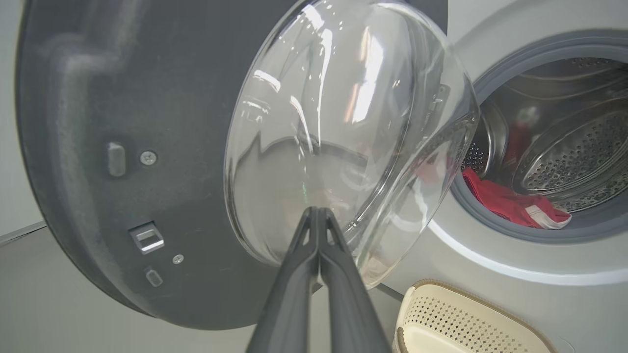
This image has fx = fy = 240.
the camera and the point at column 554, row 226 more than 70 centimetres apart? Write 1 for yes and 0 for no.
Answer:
0
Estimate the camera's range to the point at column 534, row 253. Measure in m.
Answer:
0.415 metres
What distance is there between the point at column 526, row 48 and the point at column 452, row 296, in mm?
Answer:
460 millimetres
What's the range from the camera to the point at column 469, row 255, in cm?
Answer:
46.6 centimetres
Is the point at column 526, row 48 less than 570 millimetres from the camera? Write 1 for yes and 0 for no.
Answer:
1
